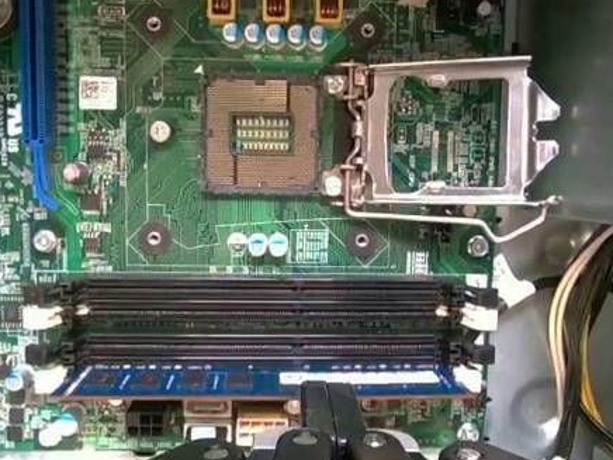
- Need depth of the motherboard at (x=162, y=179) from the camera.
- approx. 7.7 in
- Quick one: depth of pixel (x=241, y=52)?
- approx. 7.6 in
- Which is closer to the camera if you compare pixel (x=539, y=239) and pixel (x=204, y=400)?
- pixel (x=204, y=400)
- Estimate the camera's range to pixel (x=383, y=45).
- approx. 7.7 in
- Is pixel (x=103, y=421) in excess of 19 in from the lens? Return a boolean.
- false
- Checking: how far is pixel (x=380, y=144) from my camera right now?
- approx. 7.7 in
